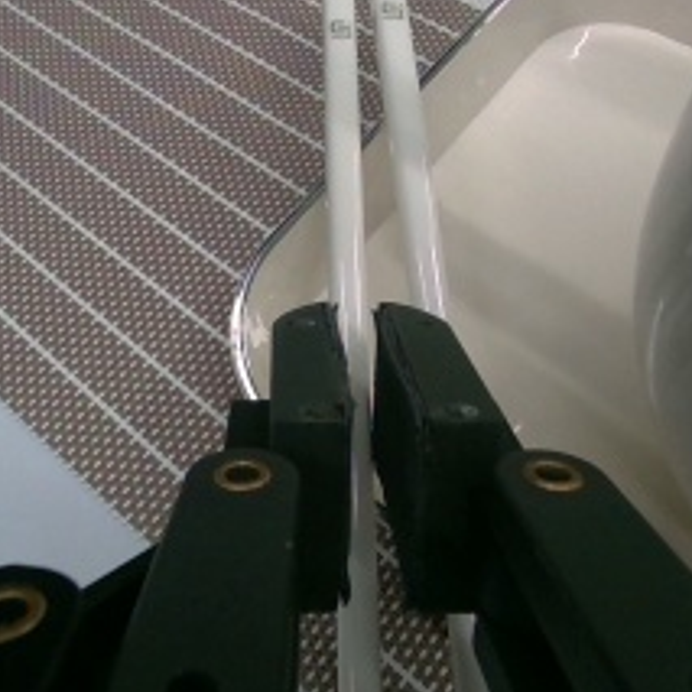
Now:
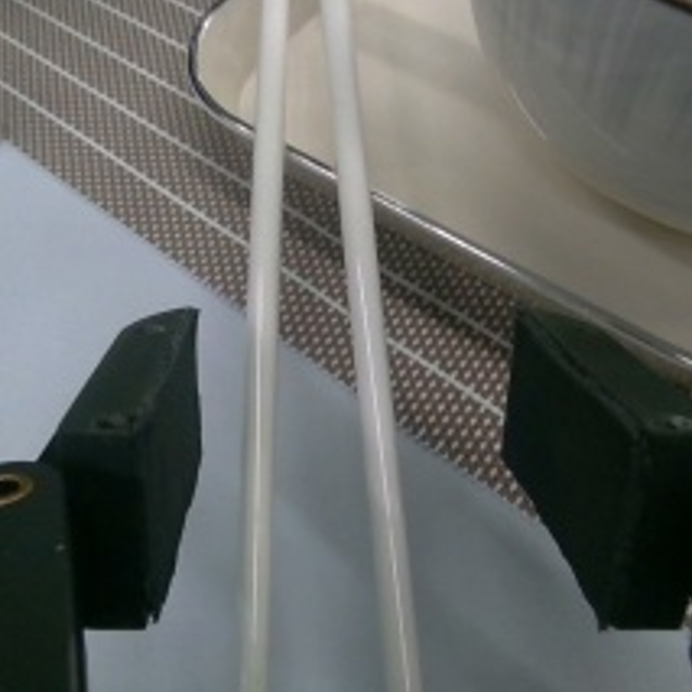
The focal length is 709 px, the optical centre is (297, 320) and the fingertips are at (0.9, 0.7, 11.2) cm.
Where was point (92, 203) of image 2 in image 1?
[92, 489]
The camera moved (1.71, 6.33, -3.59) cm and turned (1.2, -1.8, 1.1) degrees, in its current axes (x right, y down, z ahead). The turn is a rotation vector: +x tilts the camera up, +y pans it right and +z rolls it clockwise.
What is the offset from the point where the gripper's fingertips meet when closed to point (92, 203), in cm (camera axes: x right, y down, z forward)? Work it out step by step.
Same point in image 1: (92, 489)
Lens distortion: small
Without the rotation = (92, 489) rotated by (-1.2, 1.8, -1.1) degrees = (118, 507)
Shift in y = 507 - 203 = 304 px
Pixels from centre = 507 - 320 = 187 px
Depth = (focal length · move down - pixels from centre · move ahead) / shift = (709 · 6.33 - 187 · (-3.59)) / 304 = (4487.97 - (-671.33)) / 304 = 5159.3 / 304 = 17.0 cm
Right of the camera = (x - centre x) · depth / focal length = (92 - 297) · 17.0 / 709 = -4.9 cm
Down from the camera = (y - centre y) · depth / focal length = (203 - 320) · 17.0 / 709 = -2.8 cm
From the fingertips = (right, down, depth) - fingertips = (-4.9, -2.8, 17.0) - (0.9, 0.7, 11.2) = (-5.8, -3.5, 5.8) cm
Between the fingers? no
